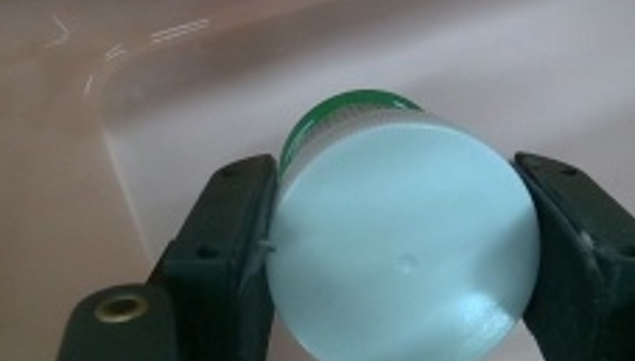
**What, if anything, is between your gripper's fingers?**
A round container with a smooth pale end and some green on its far side is between my fingers.

**Camera distance of the surface at (194, 48)? Round it.**
0.18 m from the camera.

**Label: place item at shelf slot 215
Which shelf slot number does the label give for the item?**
The label gives shelf slot 215.

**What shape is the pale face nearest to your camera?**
Round, like a disc.

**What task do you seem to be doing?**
I seem to be picking up or putting down an item in a pale bin or tray.

